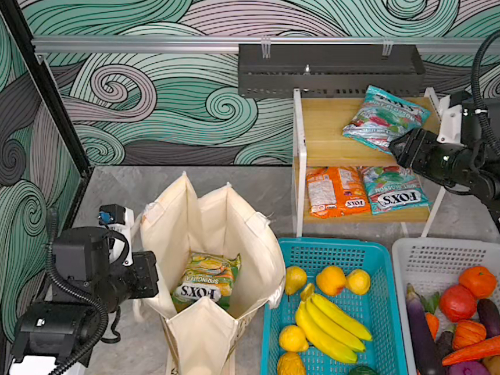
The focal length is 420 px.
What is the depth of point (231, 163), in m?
1.270
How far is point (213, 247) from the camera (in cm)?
98.0
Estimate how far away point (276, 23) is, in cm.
94.8
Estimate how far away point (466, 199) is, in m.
1.173
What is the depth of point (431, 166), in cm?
66.3
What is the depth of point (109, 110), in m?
1.134
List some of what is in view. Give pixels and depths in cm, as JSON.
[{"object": "yellow green Fox's candy bag", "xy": [205, 275], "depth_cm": 88.2}, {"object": "cream canvas grocery bag", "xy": [200, 343], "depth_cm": 76.5}, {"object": "yellow banana bunch", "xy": [332, 333], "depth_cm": 87.8}, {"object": "white plastic basket", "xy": [422, 261], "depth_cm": 97.3}, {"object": "teal plastic basket", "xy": [335, 342], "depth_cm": 86.8}, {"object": "yellow orange fruit top", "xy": [331, 278], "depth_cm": 94.2}]
